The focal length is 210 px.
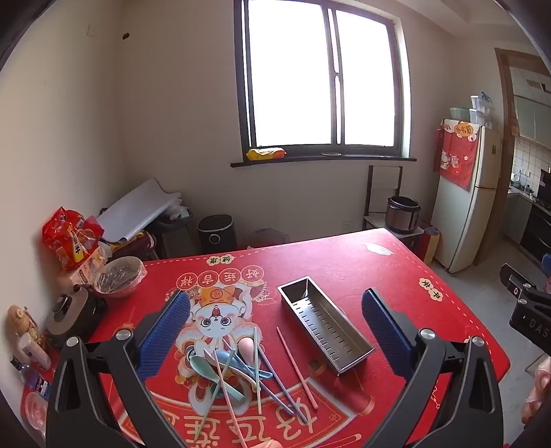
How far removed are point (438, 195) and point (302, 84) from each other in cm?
153.6

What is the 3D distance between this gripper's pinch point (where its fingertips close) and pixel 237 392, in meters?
0.339

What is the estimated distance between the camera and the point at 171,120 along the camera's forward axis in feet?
3.603

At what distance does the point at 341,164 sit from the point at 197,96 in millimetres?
1087

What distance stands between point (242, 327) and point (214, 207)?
41.74 inches

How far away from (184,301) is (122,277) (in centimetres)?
62.5

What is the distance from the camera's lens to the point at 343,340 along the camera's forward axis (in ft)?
1.363

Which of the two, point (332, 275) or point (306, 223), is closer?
point (332, 275)

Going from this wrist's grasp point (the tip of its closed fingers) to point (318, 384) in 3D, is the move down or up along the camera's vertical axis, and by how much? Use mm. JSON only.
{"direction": "down", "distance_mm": 271}

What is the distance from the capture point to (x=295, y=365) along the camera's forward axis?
0.371 meters

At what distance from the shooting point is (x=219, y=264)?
70.5 cm

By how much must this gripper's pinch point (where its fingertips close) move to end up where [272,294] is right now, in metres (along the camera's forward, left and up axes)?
(0.442, 0.002, -0.147)

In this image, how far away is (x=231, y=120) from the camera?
3.877ft

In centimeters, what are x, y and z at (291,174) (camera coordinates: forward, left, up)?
(140.0, -11.7, 36.7)

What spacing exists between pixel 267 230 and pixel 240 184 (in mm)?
381

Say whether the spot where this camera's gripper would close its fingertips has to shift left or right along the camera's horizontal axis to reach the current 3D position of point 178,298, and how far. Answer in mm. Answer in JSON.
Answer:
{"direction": "left", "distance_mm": 51}

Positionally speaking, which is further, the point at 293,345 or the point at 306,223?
the point at 306,223

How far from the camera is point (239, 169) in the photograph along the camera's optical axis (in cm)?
132.6

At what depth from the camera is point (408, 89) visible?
48.52 inches

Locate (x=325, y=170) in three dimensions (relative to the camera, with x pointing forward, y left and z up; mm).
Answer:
(1427, -368, 417)

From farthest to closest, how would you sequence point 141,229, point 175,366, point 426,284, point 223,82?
point 223,82 → point 141,229 → point 426,284 → point 175,366

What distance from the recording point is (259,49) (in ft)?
3.469

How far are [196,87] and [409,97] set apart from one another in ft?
5.443

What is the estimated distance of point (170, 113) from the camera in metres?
1.077

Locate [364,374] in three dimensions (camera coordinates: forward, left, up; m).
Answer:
(0.331, -0.186, -0.298)

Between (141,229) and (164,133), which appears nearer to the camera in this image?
(141,229)

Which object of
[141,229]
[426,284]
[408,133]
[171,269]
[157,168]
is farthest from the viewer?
[408,133]
